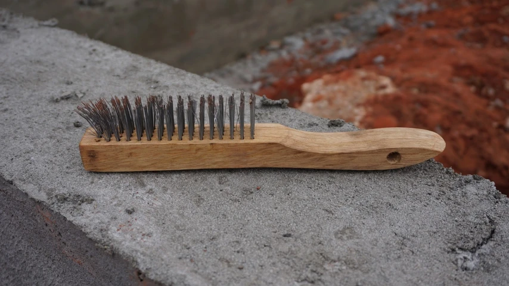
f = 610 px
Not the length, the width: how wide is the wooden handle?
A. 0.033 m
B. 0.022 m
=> A
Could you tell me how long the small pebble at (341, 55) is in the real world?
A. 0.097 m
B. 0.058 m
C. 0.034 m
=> B
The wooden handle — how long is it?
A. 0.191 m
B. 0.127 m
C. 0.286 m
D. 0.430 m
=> C
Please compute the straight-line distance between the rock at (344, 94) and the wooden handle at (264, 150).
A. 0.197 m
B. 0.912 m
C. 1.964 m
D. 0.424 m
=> D
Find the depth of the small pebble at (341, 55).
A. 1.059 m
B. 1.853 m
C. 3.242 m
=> A
